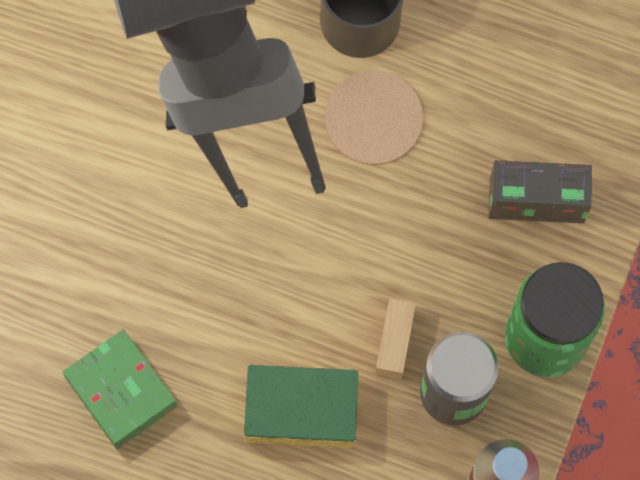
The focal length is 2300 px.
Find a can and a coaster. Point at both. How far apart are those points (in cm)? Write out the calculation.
Can: at (458, 378), depth ≈ 210.6 cm
Coaster: at (373, 117), depth ≈ 229.8 cm
Gap across the image ≈ 26.0 cm
Depth gap = 229.8 - 210.6 = 19.2 cm
Distance = √(gap across the image² + depth gap²) = √(26.0² + 19.2²) = 32.3 cm
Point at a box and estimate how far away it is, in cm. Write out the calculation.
Location: (540, 191)
Edges: (489, 189), (591, 194)
Span in pixels = √((591 - 489)² + (194 - 189)²) = 102 px
Real span ≈ 9.8 cm
Depth = focal length × real span / span in pixels = 2300 × 9.8 / 102 = 221.0 cm
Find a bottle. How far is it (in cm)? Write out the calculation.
Location: (505, 462)
Edges: (476, 459), (536, 459)
Span in pixels = 536 - 476 = 60 px
Real span ≈ 5.5 cm
Depth = focal length × real span / span in pixels = 2300 × 5.5 / 60 = 210.8 cm
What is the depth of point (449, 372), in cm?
210.8
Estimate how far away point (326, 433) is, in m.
2.176
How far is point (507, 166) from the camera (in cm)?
222.7
